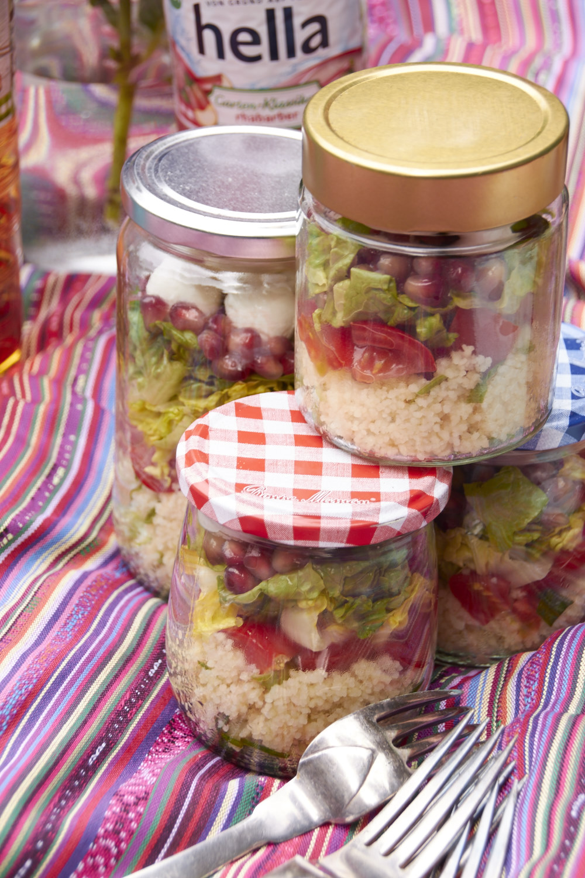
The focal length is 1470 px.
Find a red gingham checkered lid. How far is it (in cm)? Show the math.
Location: (297, 480)
Edges: (179, 449), (437, 514)
Apparent span = √((437 - 179)² + (514 - 449)²) = 266 px
Real span ≈ 8.5 cm
Distance from the camera = focal length · real span / apparent span = 1470 · 8.5 / 266 = 47.0 cm
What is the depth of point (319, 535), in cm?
45.6
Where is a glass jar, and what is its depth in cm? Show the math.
Location: (198, 309)
Edges: (138, 576), (236, 130)
Apparent span = √((236 - 138)² + (576 - 130)²) = 457 px
Real span ≈ 16.3 cm
Distance from the camera = focal length · real span / apparent span = 1470 · 16.3 / 457 = 52.4 cm
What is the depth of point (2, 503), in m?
0.604
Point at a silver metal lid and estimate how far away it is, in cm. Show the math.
Location: (219, 191)
Edges: (120, 184), (297, 194)
Apparent span = √((297 - 120)² + (194 - 184)²) = 177 px
Real span ≈ 6.3 cm
Distance from the camera = focal length · real span / apparent span = 1470 · 6.3 / 177 = 52.3 cm
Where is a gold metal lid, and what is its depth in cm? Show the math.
Location: (434, 147)
Edges: (302, 147), (565, 149)
Apparent span = √((565 - 302)² + (149 - 147)²) = 263 px
Real span ≈ 8.0 cm
Distance from the camera = focal length · real span / apparent span = 1470 · 8.0 / 263 = 44.7 cm
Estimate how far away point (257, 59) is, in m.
0.671
